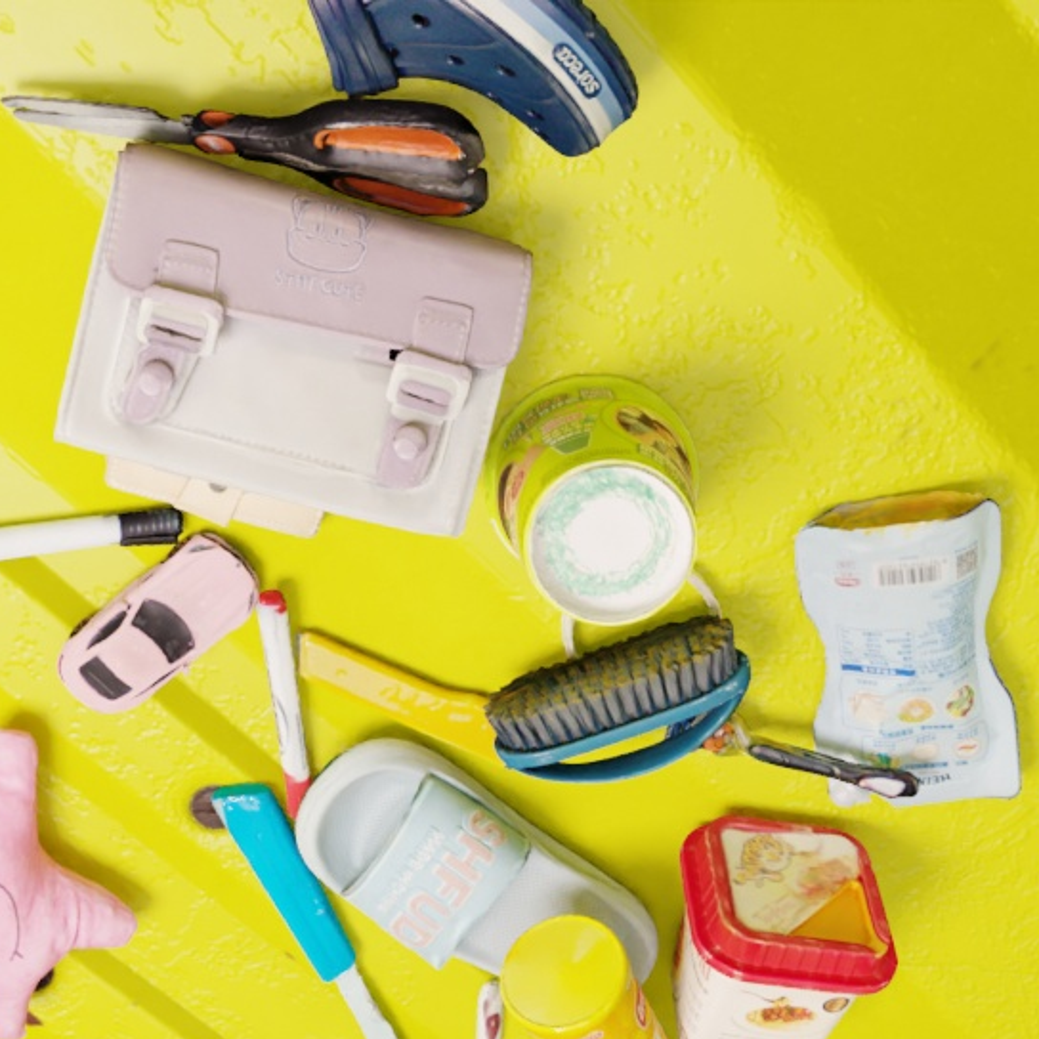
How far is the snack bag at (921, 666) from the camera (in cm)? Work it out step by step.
Opposite edges: (907, 494), (907, 805)
Real span across the line of sight ~ 17.0 cm
Span in pixels = 805 - 494 = 311 px
Focal length ~ 1750 px
Depth = focal length * real span / span in pixels = 1750 * 17.0 / 311 = 95.7 cm
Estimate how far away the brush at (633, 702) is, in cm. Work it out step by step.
Opposite edges: (494, 750), (748, 660)
Real span across the line of sight ~ 14.4 cm
Span in pixels = sqrt((748 - 494)**2 + (750 - 660)**2) = 269 px
Depth = focal length * real span / span in pixels = 1750 * 14.4 / 269 = 93.7 cm
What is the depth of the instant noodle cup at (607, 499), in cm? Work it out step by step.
Opposite edges: (594, 375), (596, 625)
Real span across the line of sight ~ 12.2 cm
Span in pixels = sqrt((596 - 594)**2 + (625 - 375)**2) = 250 px
Depth = focal length * real span / span in pixels = 1750 * 12.2 / 250 = 85.4 cm
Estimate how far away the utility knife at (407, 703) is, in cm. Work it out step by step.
Opposite edges: (299, 657), (492, 730)
Real span across the line of sight ~ 11.4 cm
Span in pixels = sqrt((492 - 299)**2 + (730 - 657)**2) = 206 px
Depth = focal length * real span / span in pixels = 1750 * 11.4 / 206 = 96.8 cm
